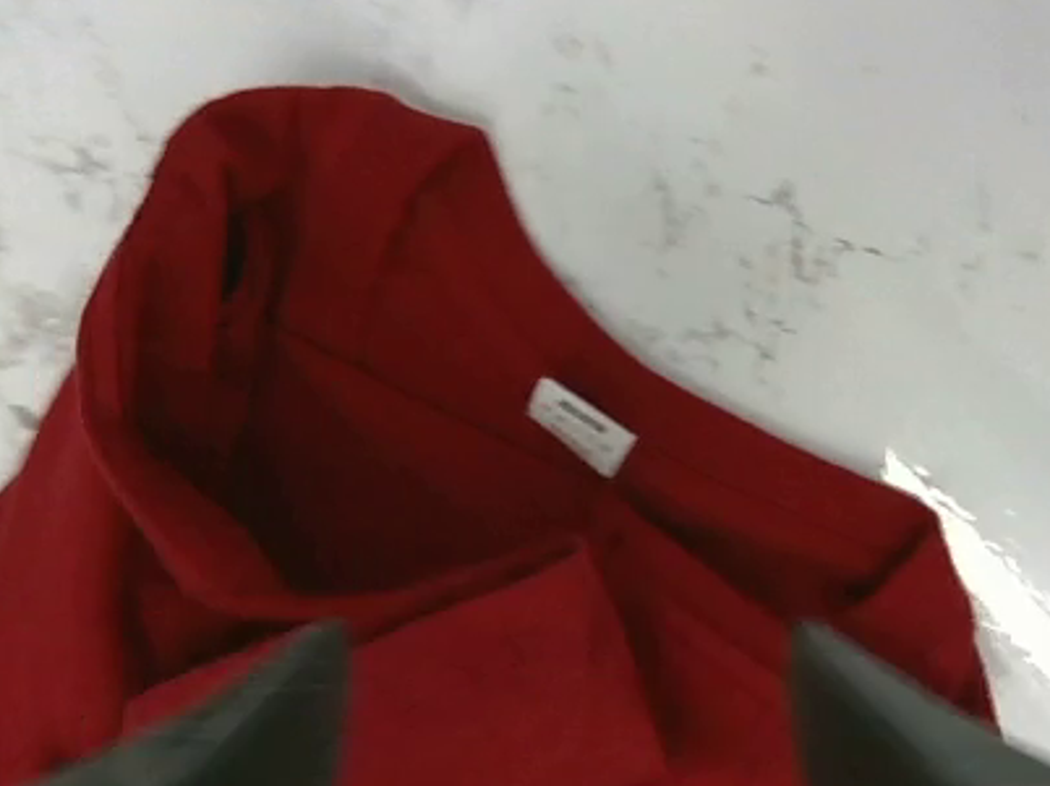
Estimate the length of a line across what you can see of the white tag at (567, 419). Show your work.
Real span ~ 2.7 cm
Edge pixels: (532, 395), (622, 458)
Apparent span = sqrt((622 - 532)**2 + (458 - 395)**2) = 110 px
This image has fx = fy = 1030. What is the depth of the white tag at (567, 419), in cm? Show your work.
Depth = focal length * real span / apparent span = 1030 * 2.7 / 110 = 25.3 cm
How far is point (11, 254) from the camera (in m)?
0.28
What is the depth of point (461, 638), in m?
0.25
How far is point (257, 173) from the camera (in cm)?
25.2
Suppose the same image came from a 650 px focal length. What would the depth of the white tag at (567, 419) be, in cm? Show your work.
Depth = focal length * real span / apparent span = 650 * 2.7 / 110 = 16.0 cm
